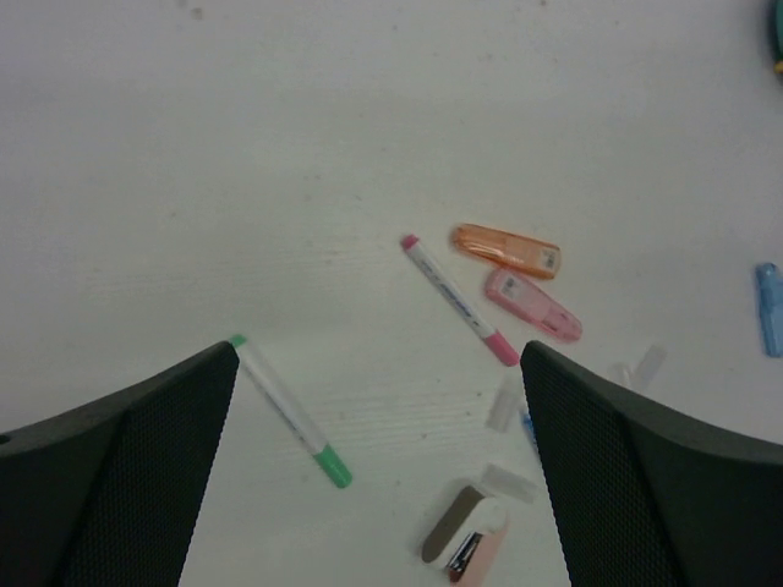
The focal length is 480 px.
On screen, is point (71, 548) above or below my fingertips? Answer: below
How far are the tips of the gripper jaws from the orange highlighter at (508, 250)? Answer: around 224 millimetres
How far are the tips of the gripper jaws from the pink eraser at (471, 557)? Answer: around 234 millimetres
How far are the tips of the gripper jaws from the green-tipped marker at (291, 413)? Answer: around 175 millimetres
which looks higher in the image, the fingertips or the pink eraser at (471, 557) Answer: the fingertips
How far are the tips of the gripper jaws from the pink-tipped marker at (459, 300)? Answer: around 200 millimetres
